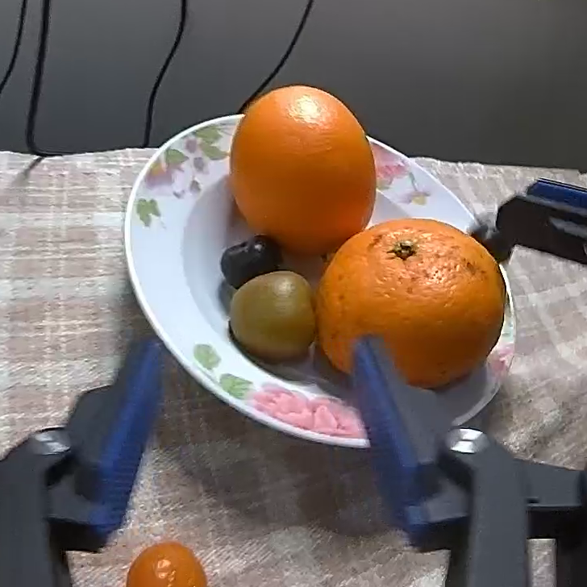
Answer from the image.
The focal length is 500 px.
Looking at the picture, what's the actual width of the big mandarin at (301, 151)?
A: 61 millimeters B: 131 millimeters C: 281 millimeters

A

